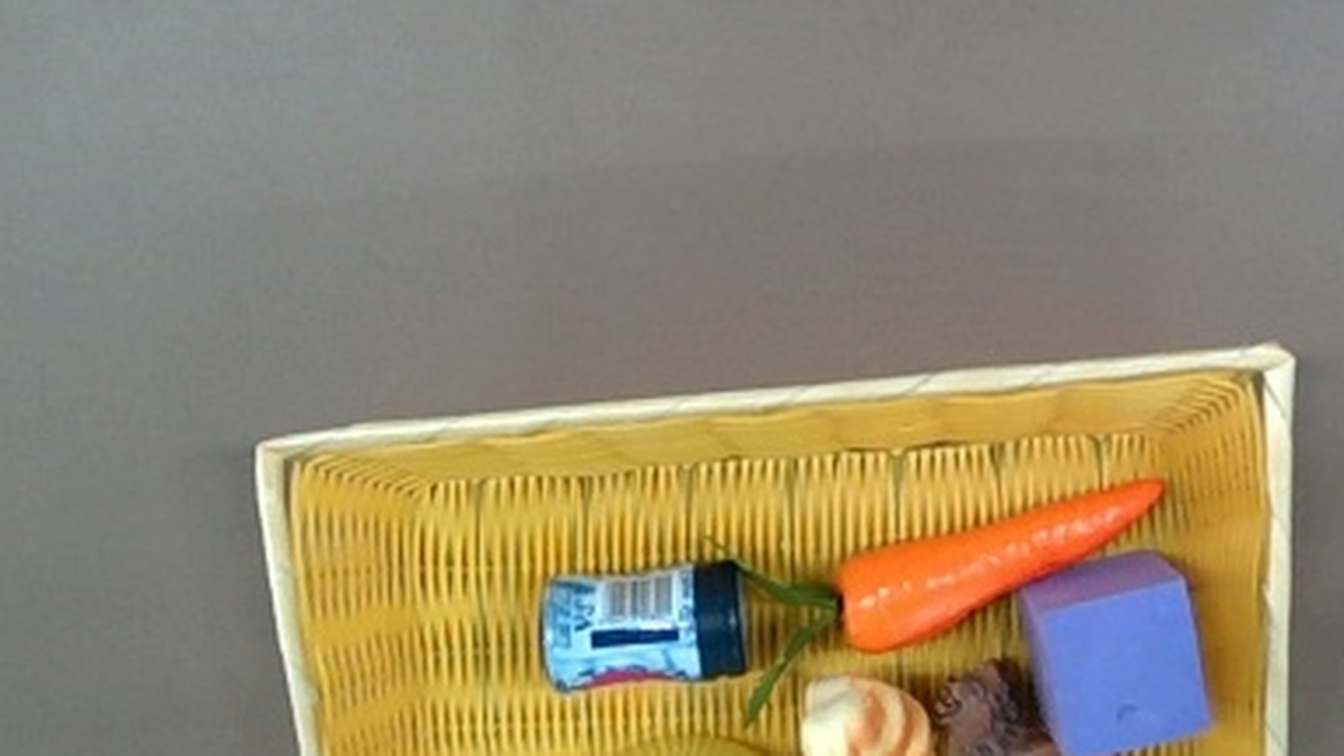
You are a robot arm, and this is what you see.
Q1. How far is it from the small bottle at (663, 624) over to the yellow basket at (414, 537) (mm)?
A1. 119

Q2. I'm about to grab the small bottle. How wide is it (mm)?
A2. 40

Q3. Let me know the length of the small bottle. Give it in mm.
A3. 78

